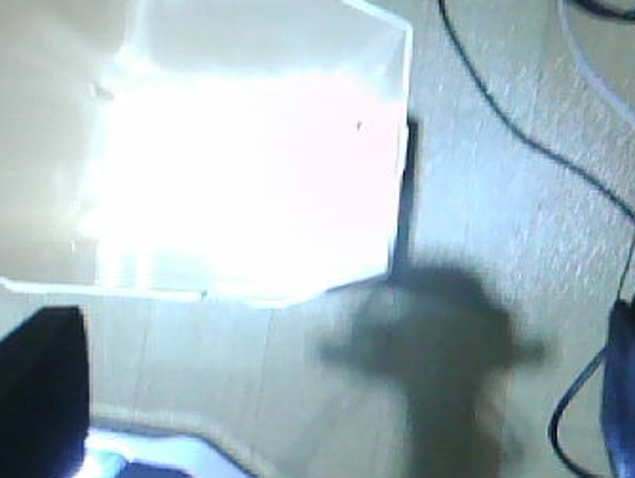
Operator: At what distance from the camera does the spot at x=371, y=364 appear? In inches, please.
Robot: 38.3 in
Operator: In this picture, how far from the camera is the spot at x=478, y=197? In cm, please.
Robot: 96.5 cm
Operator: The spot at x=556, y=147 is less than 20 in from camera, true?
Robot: no
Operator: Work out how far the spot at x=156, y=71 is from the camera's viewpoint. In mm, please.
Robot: 828 mm
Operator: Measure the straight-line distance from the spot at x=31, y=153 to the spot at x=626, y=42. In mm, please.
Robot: 606 mm
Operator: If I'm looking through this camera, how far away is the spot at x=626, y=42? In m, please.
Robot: 0.971 m
